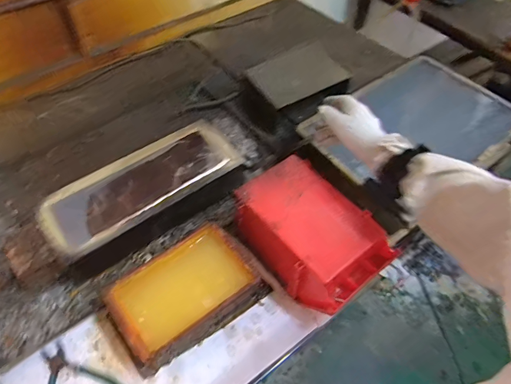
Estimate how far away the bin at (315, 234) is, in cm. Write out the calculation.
Endpoints: (255, 176), (358, 290)
True size ≈ 24.7 cm
Apparent size = √((358 - 255)² + (290 - 176)²) = 154 px
Focal length ≈ 380 px
Distance = focal length × true size / apparent size = 380 × 24.7 / 154 = 60.9 cm
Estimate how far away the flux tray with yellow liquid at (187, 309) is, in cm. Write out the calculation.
Endpoints: (122, 338), (251, 253)
True size ≈ 24.0 cm
Apparent size = √((251 - 122)² + (338 - 253)²) = 154 px
Distance = focal length × true size / apparent size = 380 × 24.0 / 154 = 59.2 cm
